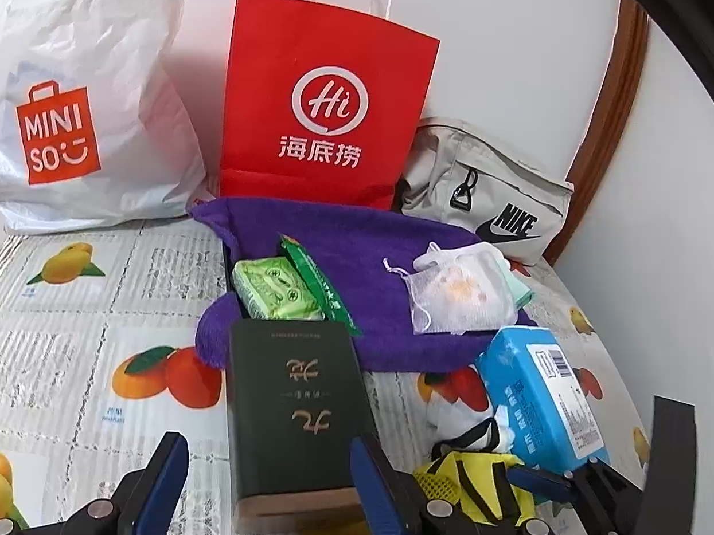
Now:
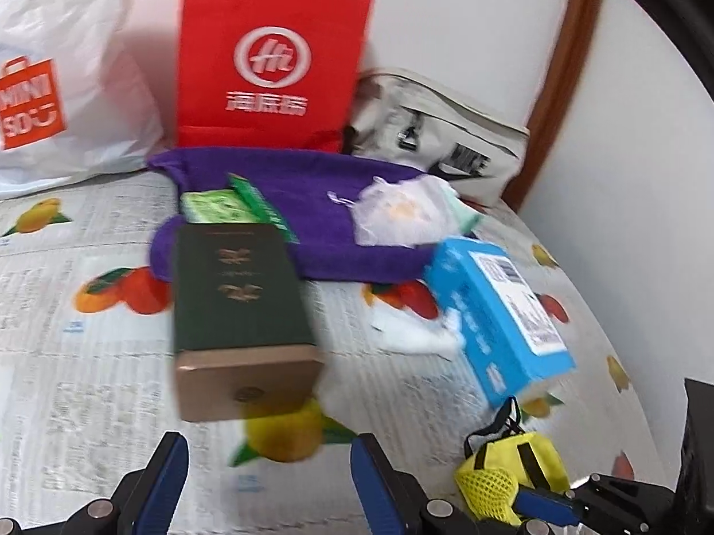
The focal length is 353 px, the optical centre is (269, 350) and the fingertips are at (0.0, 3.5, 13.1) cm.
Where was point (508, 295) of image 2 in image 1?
[559, 393]
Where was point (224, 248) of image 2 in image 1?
[292, 358]
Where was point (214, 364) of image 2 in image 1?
[288, 510]
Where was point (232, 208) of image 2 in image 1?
[287, 285]
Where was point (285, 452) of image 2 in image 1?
out of view
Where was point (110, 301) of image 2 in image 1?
[152, 387]
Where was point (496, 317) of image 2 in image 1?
[546, 418]
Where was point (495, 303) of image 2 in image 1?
[547, 404]
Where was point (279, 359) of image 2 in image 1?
[348, 502]
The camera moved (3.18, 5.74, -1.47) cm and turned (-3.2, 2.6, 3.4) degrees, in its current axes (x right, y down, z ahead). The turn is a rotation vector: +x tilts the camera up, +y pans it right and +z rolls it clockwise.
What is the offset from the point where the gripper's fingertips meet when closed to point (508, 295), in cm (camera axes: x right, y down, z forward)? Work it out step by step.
Same point in image 1: (559, 393)
Lens distortion: too large to triangulate
Depth by eye ≈ 25.2 cm
Right of the camera ≈ 20.8 cm
Down from the camera ≈ -4.8 cm
Offset = (right, down, depth) - fingertips = (20.8, -4.8, 25.2) - (0.0, 3.5, 13.1) = (20.8, -8.3, 12.1) cm
Is that point where the fingertips would close? no
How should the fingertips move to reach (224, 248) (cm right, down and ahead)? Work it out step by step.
Same point in image 1: (292, 358)
Lens distortion: small
With the camera's turn undone = (292, 358) rotated by (3.2, -2.6, -3.4) degrees = (276, 337)
Shift in y = 337 - 248 = 89 px
Pixels from centre = 337 - 350 = -13 px
Depth = (focal length * move down - pixels from centre * move ahead) / shift = (353 * 5.74 - (-13) * (-1.47)) / 89 = (2026.22 - 19.11) / 89 = 2007.11 / 89 = 22.6 cm
Right of the camera ≈ -3.0 cm
Down from the camera ≈ -6.8 cm
Offset = (right, down, depth) - fingertips = (-3.0, -6.8, 22.6) - (0.0, 3.5, 13.1) = (-3.0, -10.3, 9.5) cm
Is that point where the fingertips would close? no
